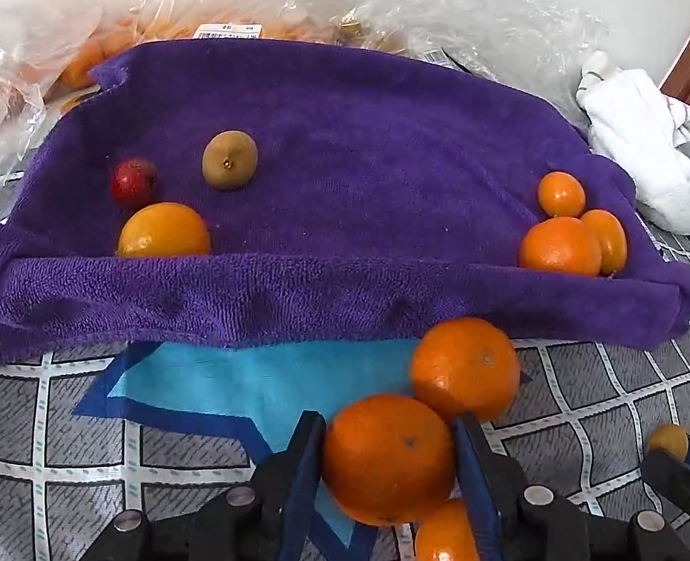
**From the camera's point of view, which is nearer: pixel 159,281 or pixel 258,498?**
pixel 258,498

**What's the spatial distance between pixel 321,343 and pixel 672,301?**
18.9 centimetres

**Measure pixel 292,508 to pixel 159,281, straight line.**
7.4 centimetres

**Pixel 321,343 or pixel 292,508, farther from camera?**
pixel 321,343

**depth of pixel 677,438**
11.9 centimetres

